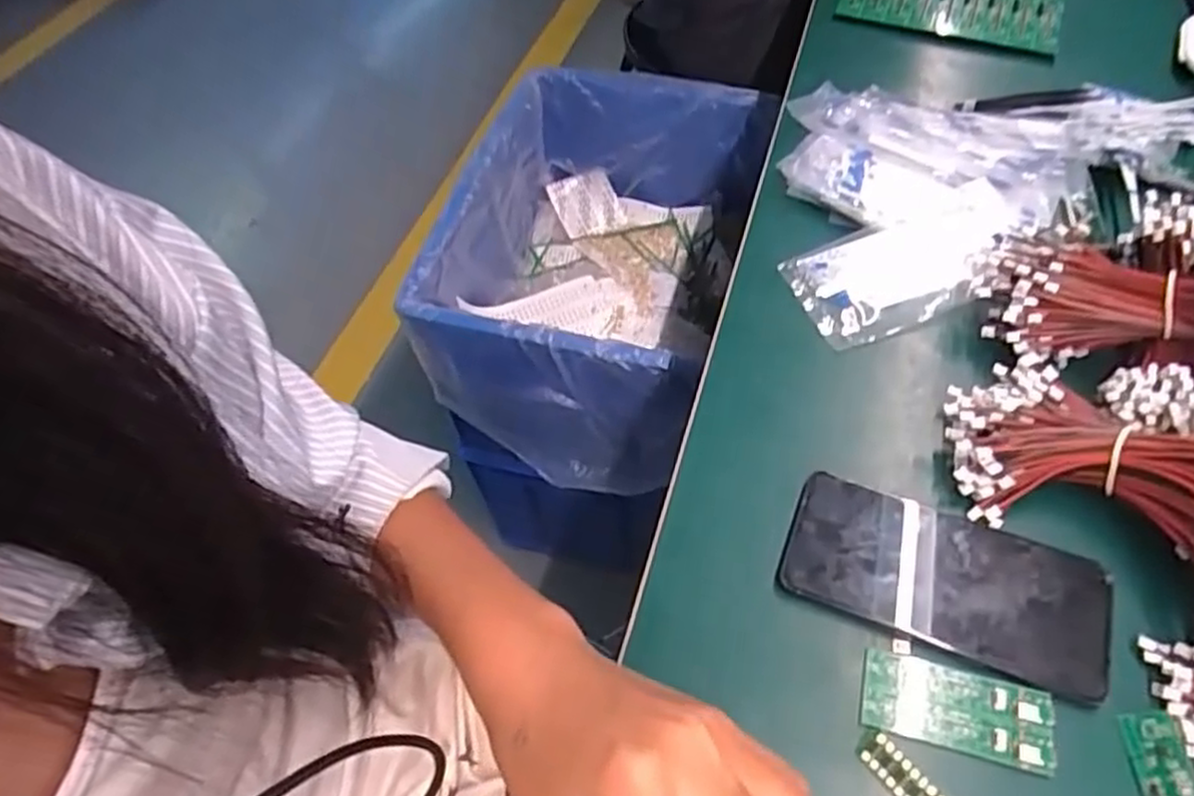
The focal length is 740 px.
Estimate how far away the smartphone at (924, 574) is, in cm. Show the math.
Edges: (787, 532), (1111, 641)
True span across the view: about 17.4 cm
Span in pixels = sqrt((1111 - 787)^2 + (641 - 532)^2) = 342 px
Depth = focal length * true span / span in pixels = 740 * 17.4 / 342 = 37.6 cm
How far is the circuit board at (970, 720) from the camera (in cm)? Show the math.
Edges: (861, 683), (1054, 736)
True span across the view: about 9.3 cm
Span in pixels = sqrt((1054 - 861)^2 + (736 - 683)^2) = 200 px
Depth = focal length * true span / span in pixels = 740 * 9.3 / 200 = 34.4 cm
